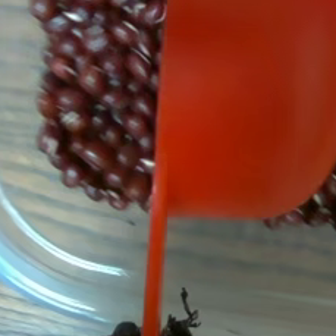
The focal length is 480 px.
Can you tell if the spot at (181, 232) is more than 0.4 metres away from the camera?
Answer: No
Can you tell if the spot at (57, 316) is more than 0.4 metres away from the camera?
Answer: No
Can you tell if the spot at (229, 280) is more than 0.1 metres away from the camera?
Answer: Yes
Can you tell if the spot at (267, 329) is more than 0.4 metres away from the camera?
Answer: No
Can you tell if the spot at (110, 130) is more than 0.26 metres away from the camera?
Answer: No
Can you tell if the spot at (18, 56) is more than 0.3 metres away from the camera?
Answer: No
